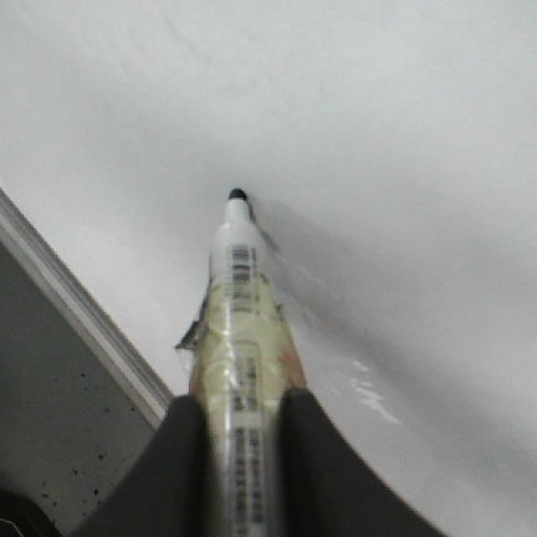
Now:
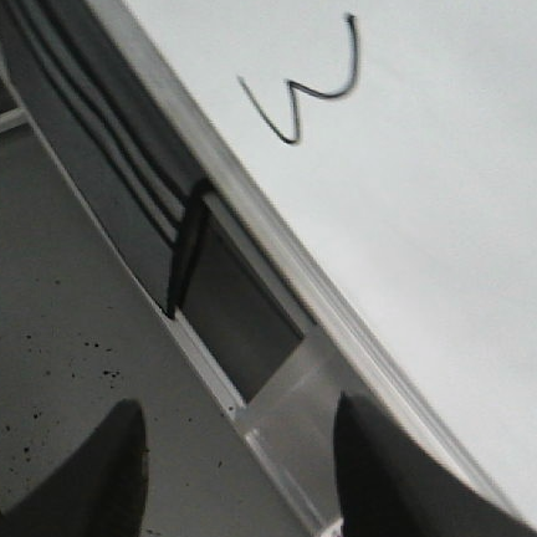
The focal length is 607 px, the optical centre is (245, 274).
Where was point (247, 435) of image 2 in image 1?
hidden
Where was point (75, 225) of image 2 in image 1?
hidden
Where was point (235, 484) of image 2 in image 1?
hidden
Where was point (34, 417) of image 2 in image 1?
[99, 457]
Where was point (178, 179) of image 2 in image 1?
hidden
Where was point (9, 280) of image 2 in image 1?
[52, 318]
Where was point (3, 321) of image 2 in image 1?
[53, 362]
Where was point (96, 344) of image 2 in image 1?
hidden
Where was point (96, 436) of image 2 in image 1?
on the gripper
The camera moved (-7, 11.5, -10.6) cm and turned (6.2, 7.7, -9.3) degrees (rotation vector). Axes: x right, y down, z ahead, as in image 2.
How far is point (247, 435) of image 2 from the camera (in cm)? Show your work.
Match in image 1: hidden, so can't triangulate
Depth by eye ≈ 67.4 cm
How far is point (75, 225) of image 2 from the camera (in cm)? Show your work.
Match in image 1: hidden, so can't triangulate
Depth by eye ≈ 120.7 cm
